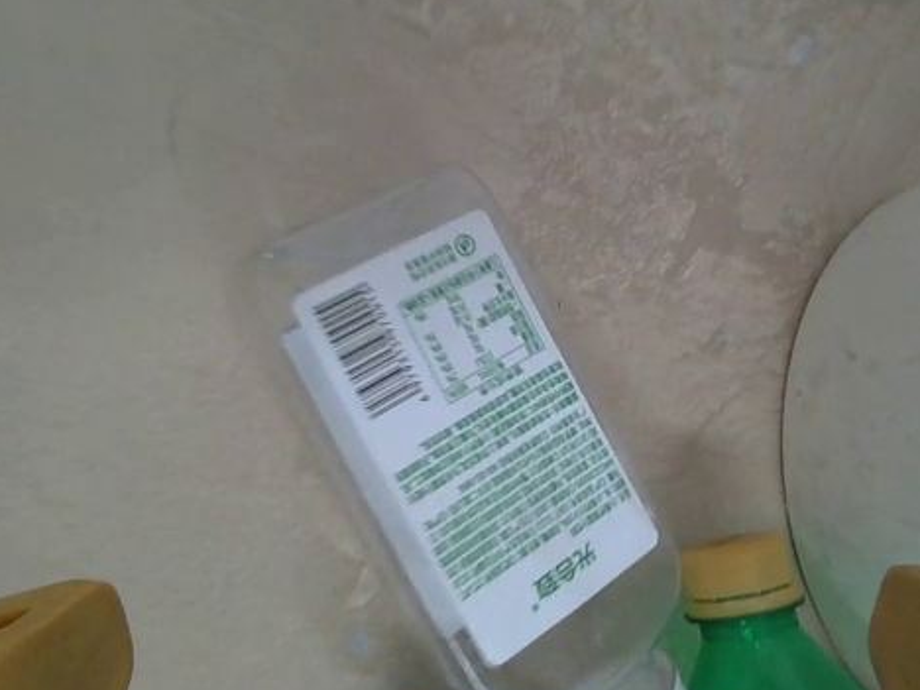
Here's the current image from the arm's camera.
I'm trying to figure out where the green-and-white label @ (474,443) is compared to the tips of the gripper fingers. Can you give me x, y, z in mm? The axes follow the camera: x right, y up, z backward.
(-3, 8, -81)

